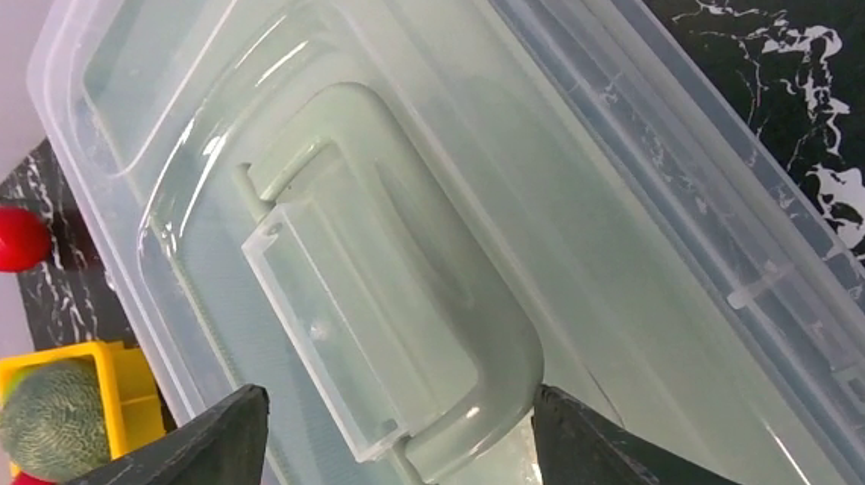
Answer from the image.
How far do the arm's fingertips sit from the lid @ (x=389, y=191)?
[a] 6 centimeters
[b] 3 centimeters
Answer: [a]
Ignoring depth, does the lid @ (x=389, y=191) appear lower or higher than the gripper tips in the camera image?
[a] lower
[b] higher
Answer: [b]
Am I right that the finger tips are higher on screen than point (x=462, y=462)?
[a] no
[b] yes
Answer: [b]
